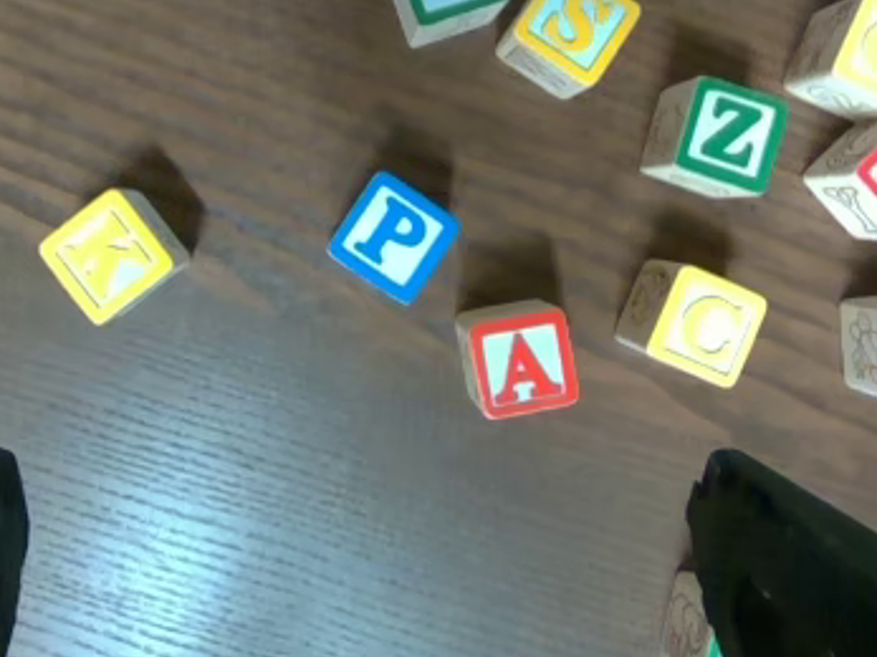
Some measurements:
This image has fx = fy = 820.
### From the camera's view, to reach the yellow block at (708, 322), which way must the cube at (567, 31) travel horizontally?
right

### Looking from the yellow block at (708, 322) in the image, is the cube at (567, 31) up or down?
up

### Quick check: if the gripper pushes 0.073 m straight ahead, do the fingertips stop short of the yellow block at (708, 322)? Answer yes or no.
yes

